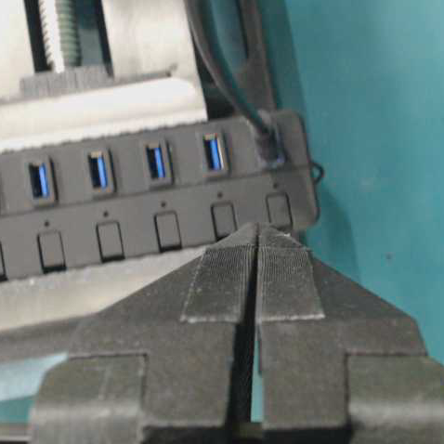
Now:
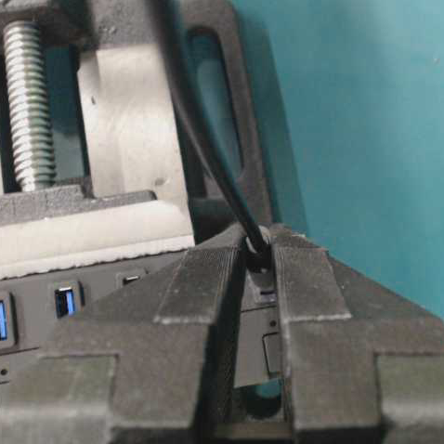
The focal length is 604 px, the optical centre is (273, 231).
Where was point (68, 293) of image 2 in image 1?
[99, 159]
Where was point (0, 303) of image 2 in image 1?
[41, 165]
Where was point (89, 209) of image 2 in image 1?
[113, 87]
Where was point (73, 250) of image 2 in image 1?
[101, 122]
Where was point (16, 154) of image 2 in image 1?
[46, 39]
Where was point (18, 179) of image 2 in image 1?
[48, 61]
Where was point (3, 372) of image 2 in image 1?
[46, 224]
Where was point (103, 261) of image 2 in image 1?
[128, 132]
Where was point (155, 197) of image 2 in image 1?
[170, 76]
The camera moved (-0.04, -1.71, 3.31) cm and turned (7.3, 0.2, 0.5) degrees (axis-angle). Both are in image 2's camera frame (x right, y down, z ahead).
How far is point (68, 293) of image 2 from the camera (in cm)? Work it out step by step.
Match in image 1: (99, 159)
Lens distortion: small
Corrected for the turn = (99, 159) rotated by (-7.3, -0.2, -0.5) degrees = (98, 238)
Shift in y = 238 − 293 = -55 px
Pixels from centre = 238 − 231 = 7 px
Depth = (focal length × move down − pixels from centre × move ahead) ÷ shift = (604 × (-1.71) − 7 × 3.31) ÷ (-55) = (-1032.84 − 23.17) ÷ (-55) = -1056.01 ÷ (-55) = 19.2 cm
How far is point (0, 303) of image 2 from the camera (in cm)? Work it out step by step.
Match in image 1: (41, 165)
Lens distortion: small
Corrected for the turn = (41, 165) rotated by (-7.3, -0.2, -0.5) degrees = (40, 244)
Shift in y = 244 − 303 = -59 px
Pixels from centre = 244 − 231 = 13 px
Depth = (focal length × move down − pixels from centre × move ahead) ÷ shift = (604 × (-1.71) − 13 × 3.31) ÷ (-59) = (-1032.84 − 43.03) ÷ (-59) = -1075.87 ÷ (-59) = 18.2 cm
